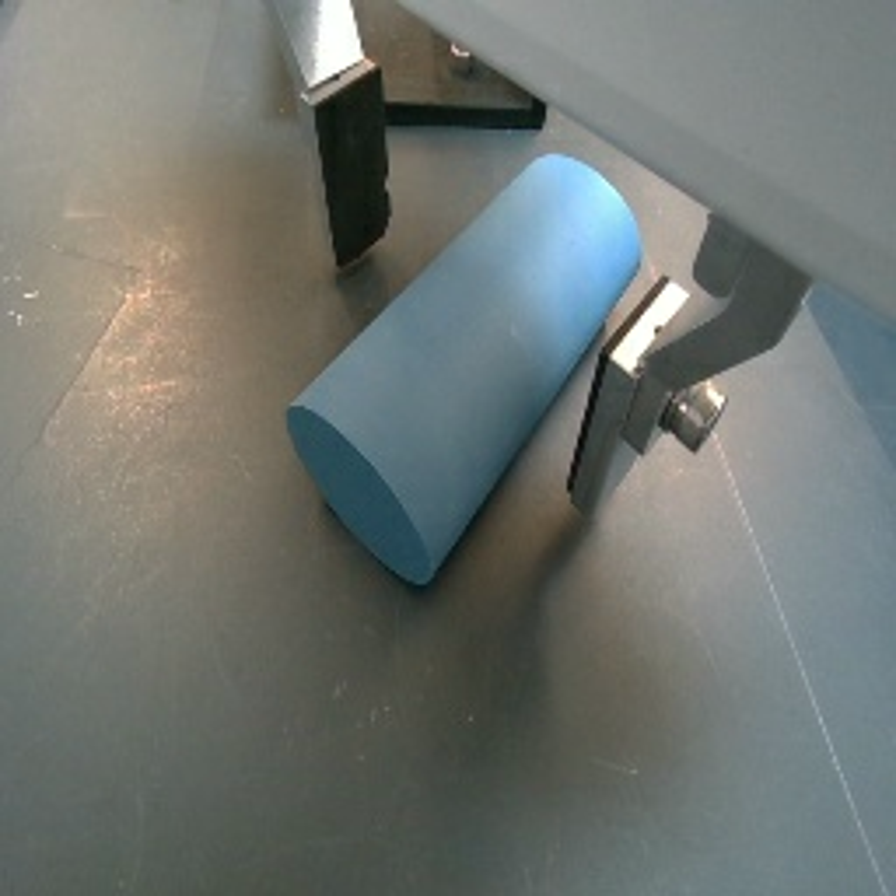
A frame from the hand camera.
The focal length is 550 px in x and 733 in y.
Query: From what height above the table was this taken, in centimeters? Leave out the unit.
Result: 11.5
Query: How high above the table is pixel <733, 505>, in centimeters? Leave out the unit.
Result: 0.0
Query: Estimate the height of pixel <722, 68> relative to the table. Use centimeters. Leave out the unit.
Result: 9.1
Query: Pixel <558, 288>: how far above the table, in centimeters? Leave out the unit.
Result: 2.6
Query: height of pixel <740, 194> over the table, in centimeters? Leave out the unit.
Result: 8.3
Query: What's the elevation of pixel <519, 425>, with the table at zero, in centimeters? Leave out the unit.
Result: 1.7
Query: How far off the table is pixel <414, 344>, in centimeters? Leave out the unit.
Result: 2.8
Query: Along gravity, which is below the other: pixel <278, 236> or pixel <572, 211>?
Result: pixel <278, 236>
